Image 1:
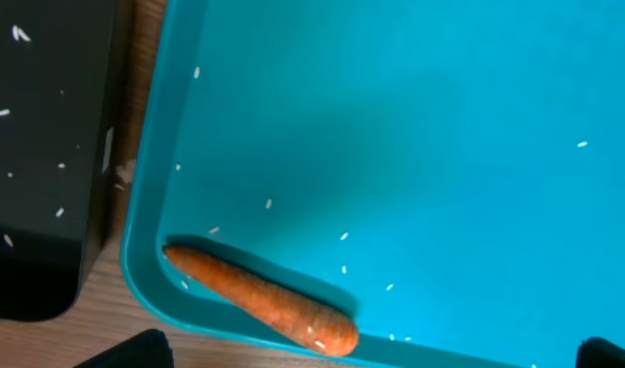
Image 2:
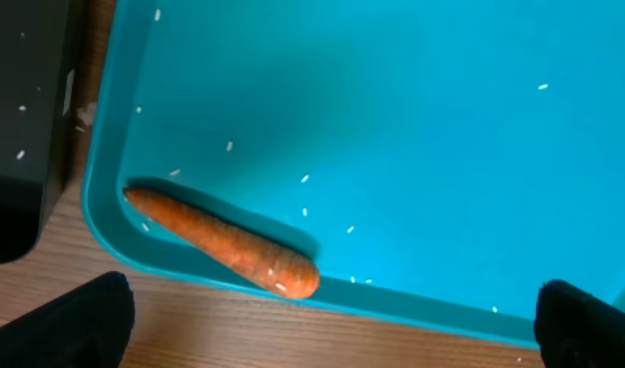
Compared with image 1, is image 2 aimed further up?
No
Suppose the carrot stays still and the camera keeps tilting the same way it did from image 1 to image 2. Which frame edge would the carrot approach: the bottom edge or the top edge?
The top edge
